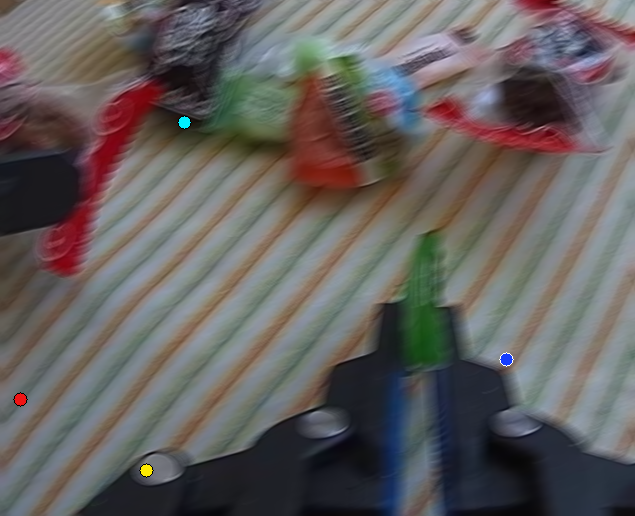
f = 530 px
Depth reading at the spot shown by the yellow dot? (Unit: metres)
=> 0.074 m
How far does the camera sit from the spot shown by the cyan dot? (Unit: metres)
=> 0.180 m
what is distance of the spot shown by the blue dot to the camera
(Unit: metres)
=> 0.129 m
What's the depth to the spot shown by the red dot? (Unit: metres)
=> 0.138 m
